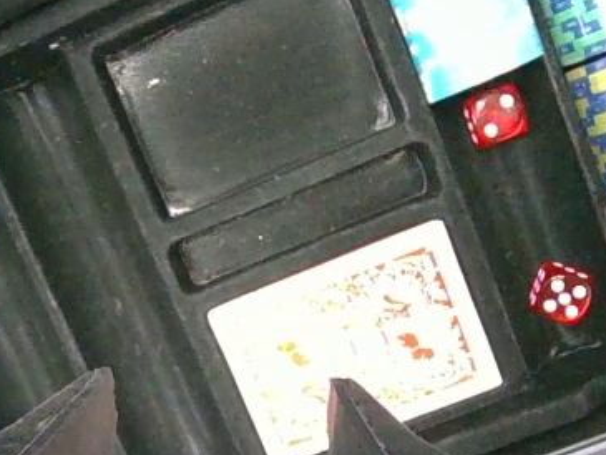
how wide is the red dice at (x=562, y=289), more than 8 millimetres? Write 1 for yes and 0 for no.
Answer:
1
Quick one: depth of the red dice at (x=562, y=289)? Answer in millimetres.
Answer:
255
